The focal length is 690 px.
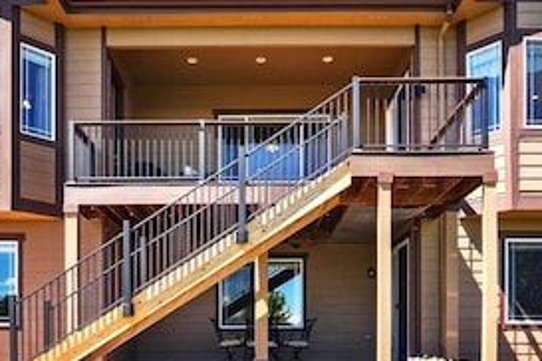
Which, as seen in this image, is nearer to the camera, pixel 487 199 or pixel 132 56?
pixel 487 199

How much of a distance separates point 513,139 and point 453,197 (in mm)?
1633

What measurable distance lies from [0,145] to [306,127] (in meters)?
5.68

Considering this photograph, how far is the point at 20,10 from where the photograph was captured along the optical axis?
1191 cm

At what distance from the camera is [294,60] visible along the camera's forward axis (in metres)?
13.5

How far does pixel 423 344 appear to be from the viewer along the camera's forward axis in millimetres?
12007

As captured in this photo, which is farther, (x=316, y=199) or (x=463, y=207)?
(x=463, y=207)

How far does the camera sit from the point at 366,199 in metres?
10.6

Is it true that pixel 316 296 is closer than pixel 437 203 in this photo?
No

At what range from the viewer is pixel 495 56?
12.0 meters

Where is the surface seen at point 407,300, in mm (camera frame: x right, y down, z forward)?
(2643, 2338, 13164)

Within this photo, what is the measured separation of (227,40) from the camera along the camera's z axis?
12623 millimetres

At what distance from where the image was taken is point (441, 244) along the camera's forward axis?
1225 centimetres

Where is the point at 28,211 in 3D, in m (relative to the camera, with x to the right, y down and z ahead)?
(-4.10, 0.54, 11.55)

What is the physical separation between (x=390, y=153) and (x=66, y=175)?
596cm

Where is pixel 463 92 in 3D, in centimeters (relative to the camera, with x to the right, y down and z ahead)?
(332, -149, 1225)

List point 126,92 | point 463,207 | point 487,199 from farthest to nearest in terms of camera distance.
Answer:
point 126,92, point 463,207, point 487,199

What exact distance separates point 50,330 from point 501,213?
24.7 feet

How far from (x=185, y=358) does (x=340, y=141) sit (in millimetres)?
5276

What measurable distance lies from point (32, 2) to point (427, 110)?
23.0 feet

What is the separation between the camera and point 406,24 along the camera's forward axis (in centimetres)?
1276

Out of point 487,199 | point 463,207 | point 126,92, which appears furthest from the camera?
point 126,92

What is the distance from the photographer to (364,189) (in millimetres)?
10137
